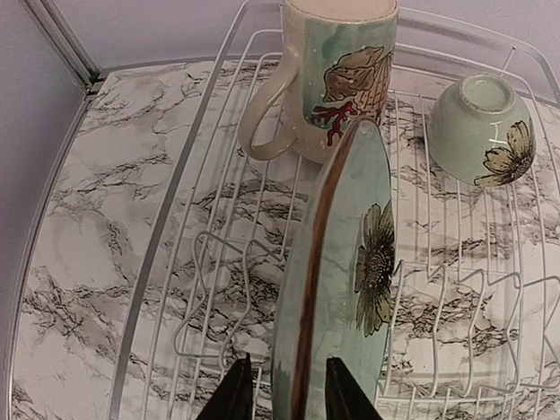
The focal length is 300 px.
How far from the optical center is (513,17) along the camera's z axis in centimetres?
24.0

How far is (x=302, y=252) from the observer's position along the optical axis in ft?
0.216

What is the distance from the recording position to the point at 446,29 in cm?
29.0

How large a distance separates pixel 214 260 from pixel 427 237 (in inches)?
7.80

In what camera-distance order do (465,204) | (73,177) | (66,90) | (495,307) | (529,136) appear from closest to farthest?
(529,136) < (495,307) < (465,204) < (73,177) < (66,90)

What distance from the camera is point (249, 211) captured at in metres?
0.285

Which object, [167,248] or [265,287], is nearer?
[265,287]

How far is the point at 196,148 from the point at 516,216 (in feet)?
1.176

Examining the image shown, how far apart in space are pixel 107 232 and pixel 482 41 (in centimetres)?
50.6

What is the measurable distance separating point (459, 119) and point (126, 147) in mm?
355

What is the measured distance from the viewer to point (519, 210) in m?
0.259

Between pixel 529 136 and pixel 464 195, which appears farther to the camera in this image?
pixel 464 195

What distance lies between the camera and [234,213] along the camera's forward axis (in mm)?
285

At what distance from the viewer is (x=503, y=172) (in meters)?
0.215

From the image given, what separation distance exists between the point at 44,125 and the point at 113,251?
272mm

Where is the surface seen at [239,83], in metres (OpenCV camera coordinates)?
(-0.051, -0.155, 0.350)

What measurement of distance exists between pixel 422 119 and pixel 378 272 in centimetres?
20.1

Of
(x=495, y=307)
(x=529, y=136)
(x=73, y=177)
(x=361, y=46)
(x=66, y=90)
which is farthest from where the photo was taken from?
(x=66, y=90)

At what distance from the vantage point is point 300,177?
0.963 ft

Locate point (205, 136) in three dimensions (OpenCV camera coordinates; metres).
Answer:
(-0.083, -0.081, 0.323)

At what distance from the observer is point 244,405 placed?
0.246ft

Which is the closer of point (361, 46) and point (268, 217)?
point (361, 46)

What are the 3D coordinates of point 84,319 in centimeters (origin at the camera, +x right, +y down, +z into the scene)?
(-20.3, 11.3, 25.6)
